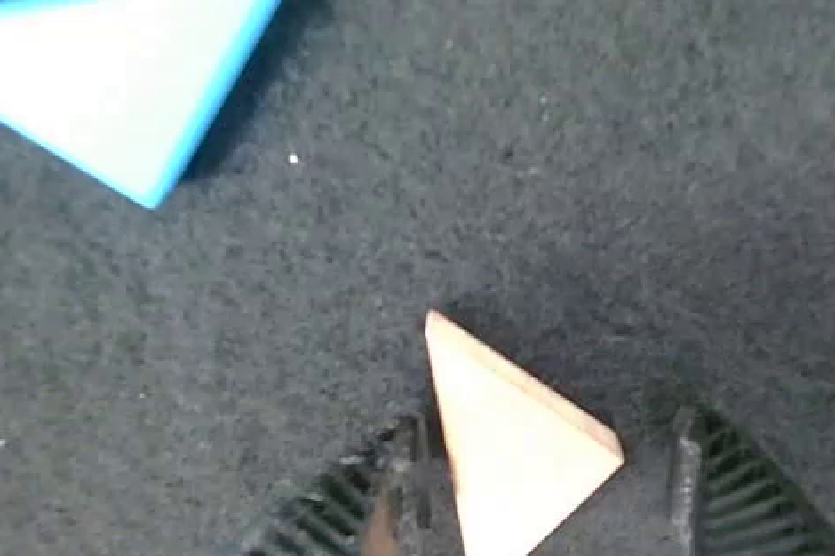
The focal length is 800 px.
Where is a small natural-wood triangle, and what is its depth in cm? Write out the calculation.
Location: (508, 450)
Edges: (447, 456), (608, 426)
Size in the image = √((608 - 447)² + (456 - 426)²) = 164 px
True size ≈ 2.5 cm
Distance = focal length · true size / size in the image = 800 · 2.5 / 164 = 12.2 cm
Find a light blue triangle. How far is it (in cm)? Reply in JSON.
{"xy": [112, 70], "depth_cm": 9.4}
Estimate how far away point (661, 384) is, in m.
0.121
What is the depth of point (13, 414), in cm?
12.4
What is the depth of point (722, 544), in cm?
9.6
